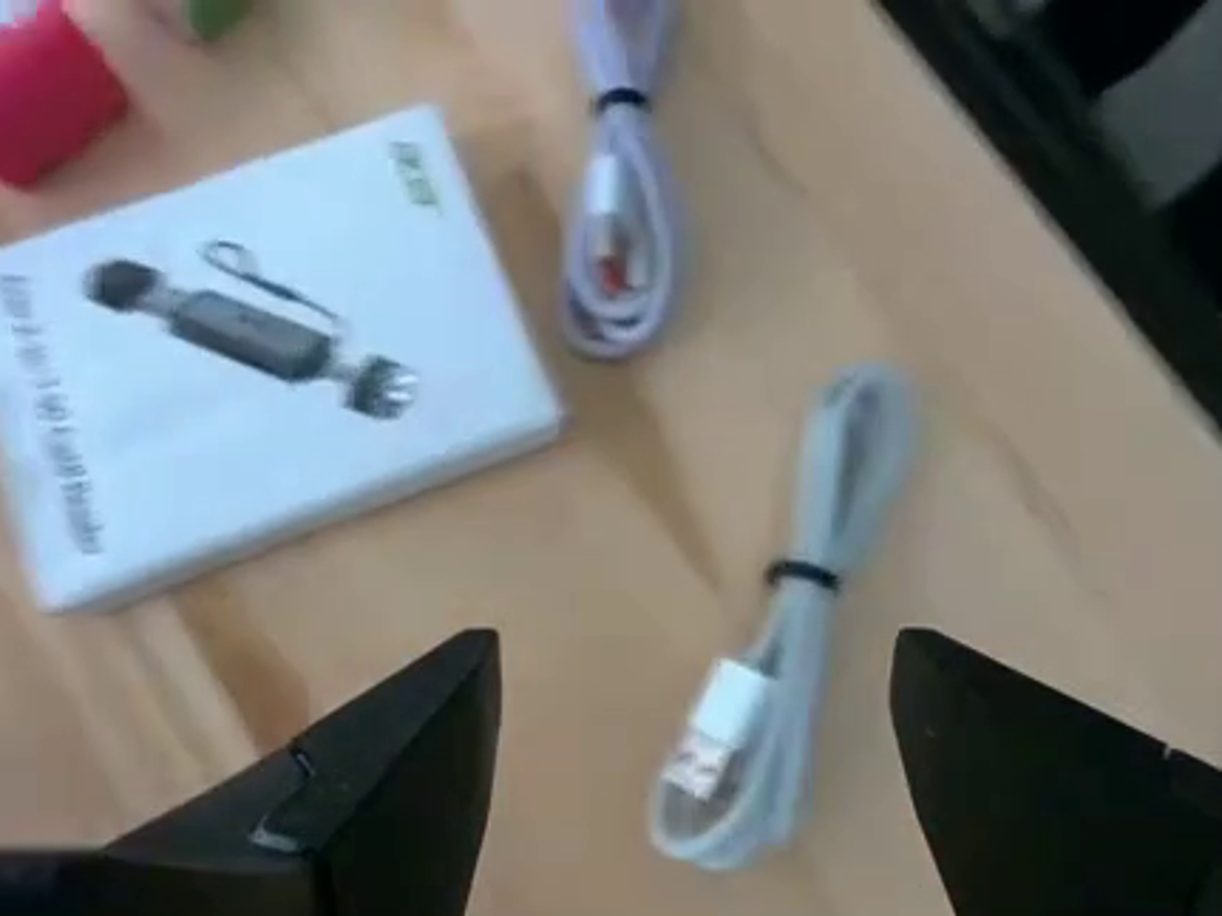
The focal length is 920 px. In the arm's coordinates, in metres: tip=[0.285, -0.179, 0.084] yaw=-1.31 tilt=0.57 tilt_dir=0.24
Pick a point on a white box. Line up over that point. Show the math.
White box: at (168, 370)
Going straight down, the gripper lands at: (674, 702)
Gap right in the picture ≈ -0.113 m
Gap up in the picture ≈ 0.073 m
Picture right, in the arm's axes = (cos(yaw), sin(yaw)) = (cos(-1.31), sin(-1.31)) = (0.258, -0.966)
Picture up, in the arm's axes = (-sin(yaw), cos(yaw)) = (0.966, 0.258)
Move = gap right × picture right + gap up × picture up = -0.113 × (0.258, -0.966) + 0.073 × (0.966, 0.258) = (0.041, 0.128) m
Target = tip + move = (0.285, -0.179) + (0.041, 0.128) = (0.326, -0.051) m
Length of the move = √(0.041² + 0.128²) = 0.134 m
Lined up before the move (within 0.02 m)? 0.134 ≥ 0.02, so no
